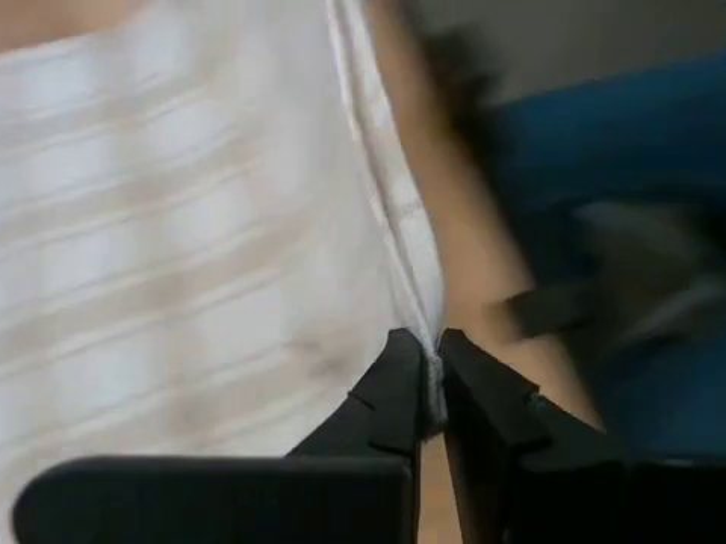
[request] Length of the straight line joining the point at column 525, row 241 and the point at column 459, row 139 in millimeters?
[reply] Roughly 87 millimeters.
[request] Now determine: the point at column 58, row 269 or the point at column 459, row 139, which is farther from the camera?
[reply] Looks like the point at column 459, row 139.
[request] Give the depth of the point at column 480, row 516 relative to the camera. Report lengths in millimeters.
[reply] Roughly 73 millimeters.
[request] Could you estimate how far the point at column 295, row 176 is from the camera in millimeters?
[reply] Around 310 millimeters.
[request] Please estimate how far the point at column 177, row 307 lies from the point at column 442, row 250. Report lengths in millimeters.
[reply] Approximately 162 millimeters.
